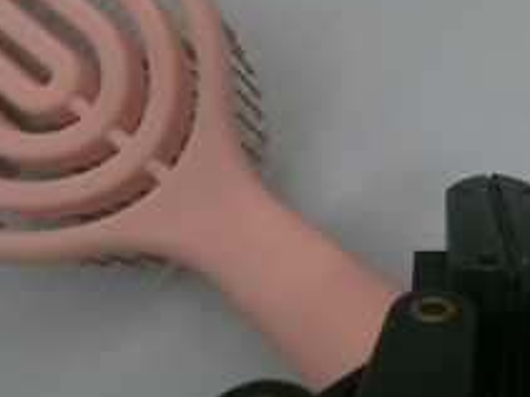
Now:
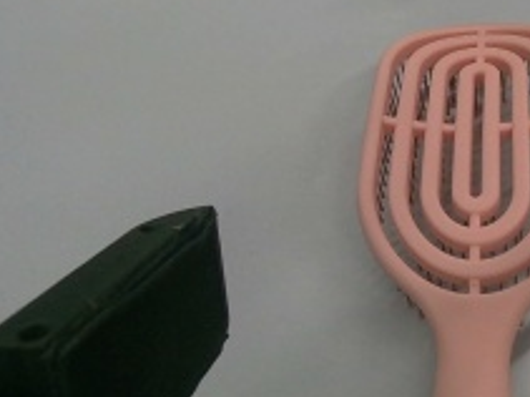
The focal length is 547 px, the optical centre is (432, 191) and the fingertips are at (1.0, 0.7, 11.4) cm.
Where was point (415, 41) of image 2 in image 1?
out of view
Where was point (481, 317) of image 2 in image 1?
[202, 188]
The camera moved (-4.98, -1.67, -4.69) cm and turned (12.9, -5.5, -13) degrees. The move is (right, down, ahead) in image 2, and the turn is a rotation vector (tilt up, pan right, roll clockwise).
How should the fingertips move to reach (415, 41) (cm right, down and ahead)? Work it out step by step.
Same point in image 1: out of view, so can't triangulate
Depth by eye ≈ 20.4 cm
Right of the camera = (x - centre x) × depth / focal length = (415 - 432) × 20.4 / 547 = -0.6 cm
Down from the camera = (y - centre y) × depth / focal length = (41 - 191) × 20.4 / 547 = -5.6 cm
Offset = (right, down, depth) - fingertips = (-0.6, -5.6, 20.4) - (1.0, 0.7, 11.4) = (-1.6, -6.3, 9.0) cm
Between the fingers? no
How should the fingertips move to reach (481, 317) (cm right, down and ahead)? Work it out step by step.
Same point in image 1: (202, 188)
Lens distortion: small
With the camera's turn undone = (202, 188) rotated by (-12.9, 5.5, 13) degrees = (251, 265)
Parallax in x = 251 - 481 = -230 px
Pixels from centre = 251 - 432 = -181 px
Depth = (focal length × move right - pixels from centre × move ahead) / parallax = (547 × (-4.98) - (-181) × (-4.69)) / (-230) = (-2724.06 - 848.89) / (-230) = -3572.95 / (-230) = 15.5 cm
Right of the camera = (x - centre x) × depth / focal length = (481 - 432) × 15.5 / 547 = 1.4 cm
Down from the camera = (y - centre y) × depth / focal length = (317 - 191) × 15.5 / 547 = 3.6 cm
Offset = (right, down, depth) - fingertips = (1.4, 3.6, 15.5) - (1.0, 0.7, 11.4) = (0.4, 2.9, 4.1) cm
Between the fingers? no
